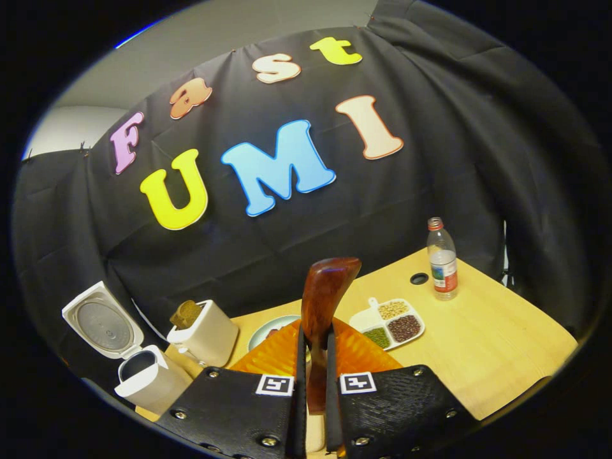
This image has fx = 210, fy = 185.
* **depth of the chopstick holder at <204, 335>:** 45 centimetres
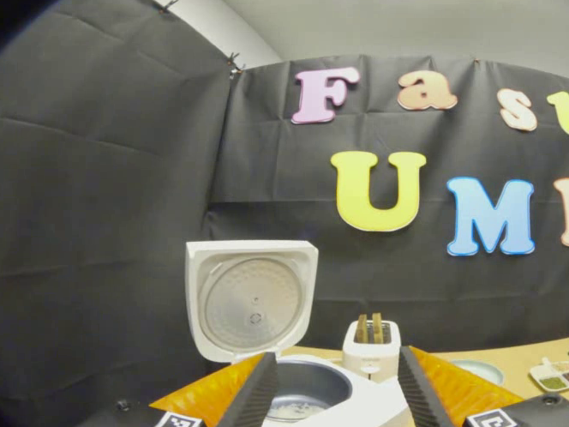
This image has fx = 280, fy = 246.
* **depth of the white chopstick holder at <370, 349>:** 53 centimetres
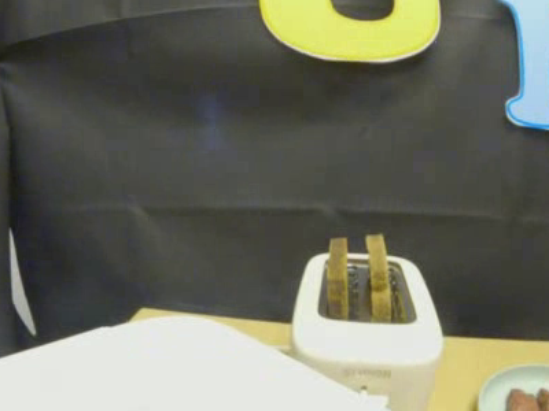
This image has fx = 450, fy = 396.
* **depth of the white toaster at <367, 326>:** 36 centimetres
